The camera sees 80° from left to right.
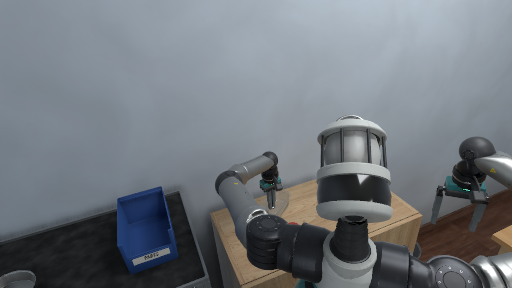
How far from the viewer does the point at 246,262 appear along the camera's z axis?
1108mm

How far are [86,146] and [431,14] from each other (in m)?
1.54

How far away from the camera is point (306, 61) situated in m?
1.24

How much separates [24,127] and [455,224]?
2.64m

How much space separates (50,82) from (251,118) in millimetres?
695

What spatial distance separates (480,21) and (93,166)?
1892 mm

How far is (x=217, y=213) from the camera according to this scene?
4.430ft

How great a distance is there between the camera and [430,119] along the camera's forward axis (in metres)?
1.70

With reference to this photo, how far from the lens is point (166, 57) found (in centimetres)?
102.3

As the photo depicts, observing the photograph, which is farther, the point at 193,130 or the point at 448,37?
the point at 448,37

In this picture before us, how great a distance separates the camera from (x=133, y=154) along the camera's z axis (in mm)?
1123

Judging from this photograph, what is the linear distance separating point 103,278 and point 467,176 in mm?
1027

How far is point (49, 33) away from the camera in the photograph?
873 mm

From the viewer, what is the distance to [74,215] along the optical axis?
3.729 feet

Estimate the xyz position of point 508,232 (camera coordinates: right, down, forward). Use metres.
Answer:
(1.005, 0.352, 1.208)

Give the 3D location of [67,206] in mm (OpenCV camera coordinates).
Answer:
(-691, 229, 1112)

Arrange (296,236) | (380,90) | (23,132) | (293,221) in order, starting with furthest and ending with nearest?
(380,90), (293,221), (23,132), (296,236)

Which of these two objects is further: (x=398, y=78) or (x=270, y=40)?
(x=398, y=78)

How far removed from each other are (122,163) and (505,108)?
226.1 cm

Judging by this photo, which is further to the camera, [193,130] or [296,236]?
[193,130]

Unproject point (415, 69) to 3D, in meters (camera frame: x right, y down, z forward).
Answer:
(0.783, -0.366, 1.489)

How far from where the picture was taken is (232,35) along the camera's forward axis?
107.6 centimetres

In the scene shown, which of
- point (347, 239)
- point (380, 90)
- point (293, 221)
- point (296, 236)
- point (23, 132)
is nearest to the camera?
point (347, 239)
